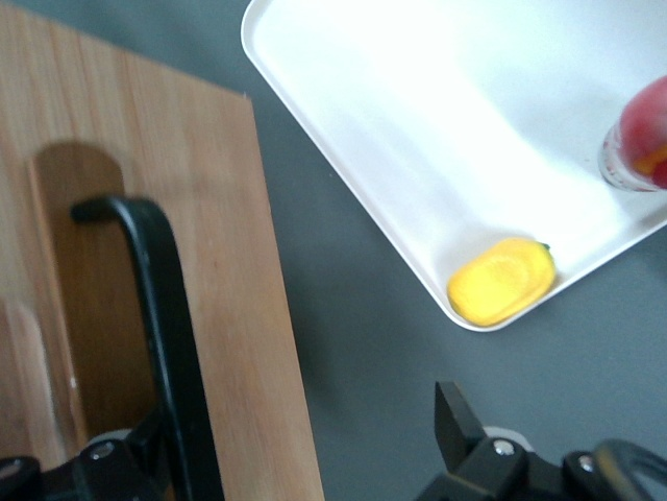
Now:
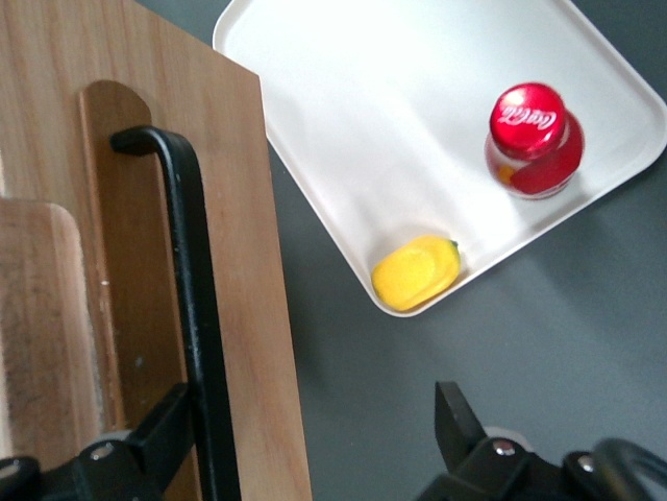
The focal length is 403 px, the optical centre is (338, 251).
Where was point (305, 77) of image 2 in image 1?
[355, 68]
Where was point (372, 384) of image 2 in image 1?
hidden
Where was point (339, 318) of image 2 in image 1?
[406, 333]
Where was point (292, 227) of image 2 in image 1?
[347, 234]
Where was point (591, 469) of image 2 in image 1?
on the gripper
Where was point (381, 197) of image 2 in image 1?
[451, 197]
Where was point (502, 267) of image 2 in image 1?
[603, 270]
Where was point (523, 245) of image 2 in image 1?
[632, 244]
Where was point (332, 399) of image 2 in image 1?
[402, 421]
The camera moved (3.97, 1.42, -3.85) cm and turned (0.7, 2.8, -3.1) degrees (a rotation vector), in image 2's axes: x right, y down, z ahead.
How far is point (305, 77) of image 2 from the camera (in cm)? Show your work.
Match in image 1: (355, 68)
Lens distortion: small
With the camera's turn undone = (355, 68) rotated by (-0.7, -2.8, 3.1) degrees = (345, 75)
Shift in x = 345 − 305 = 40 px
Pixels from centre = 345 − 338 = 7 px
Depth = (focal length × move right − pixels from centre × move ahead) / shift = (403 × 3.97 − 7 × (-3.85)) / 40 = (1599.91 − (-26.95)) / 40 = 1626.86 / 40 = 40.7 cm
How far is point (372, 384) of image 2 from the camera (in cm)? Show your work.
Match in image 1: hidden, so can't triangulate
Estimated depth ≈ 40.2 cm
